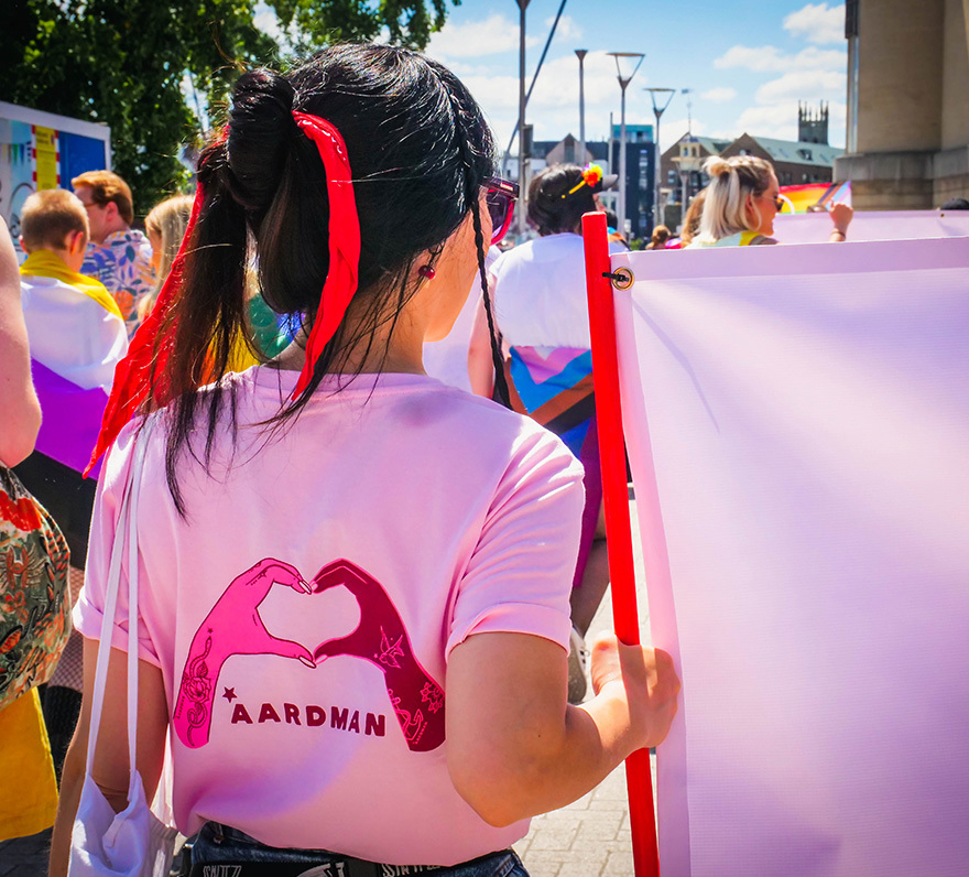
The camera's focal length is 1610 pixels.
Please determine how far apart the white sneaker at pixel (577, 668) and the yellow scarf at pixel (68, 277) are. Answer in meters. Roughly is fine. 1.6 m
